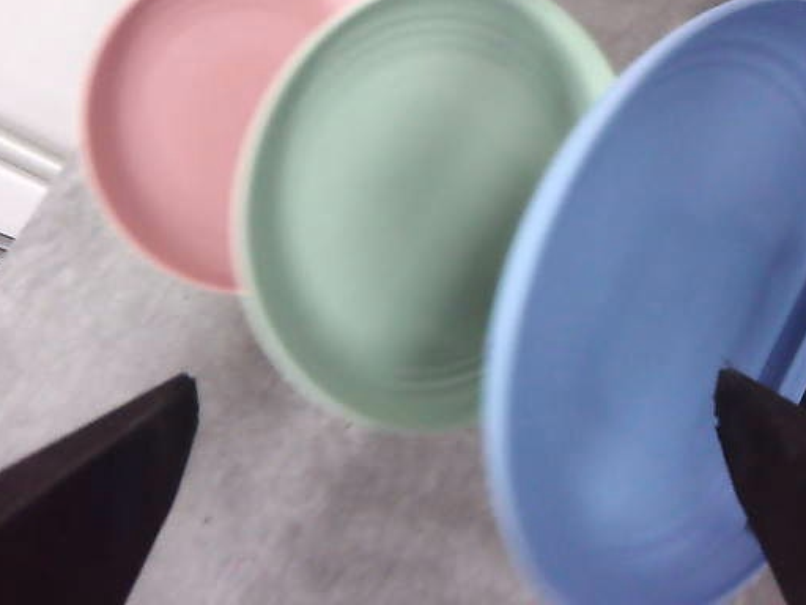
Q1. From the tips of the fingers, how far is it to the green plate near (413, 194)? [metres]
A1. 0.201 m

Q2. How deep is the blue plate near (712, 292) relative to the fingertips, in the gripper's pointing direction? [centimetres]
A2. 10.9 cm

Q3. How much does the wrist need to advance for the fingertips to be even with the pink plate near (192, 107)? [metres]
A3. 0.312 m

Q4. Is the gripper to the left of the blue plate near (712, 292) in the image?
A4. yes

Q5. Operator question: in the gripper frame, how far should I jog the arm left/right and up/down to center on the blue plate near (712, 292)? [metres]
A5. 0.085 m to the right; 0.035 m down

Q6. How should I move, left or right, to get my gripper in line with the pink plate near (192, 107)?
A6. left

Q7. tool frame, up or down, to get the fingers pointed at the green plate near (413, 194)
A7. down

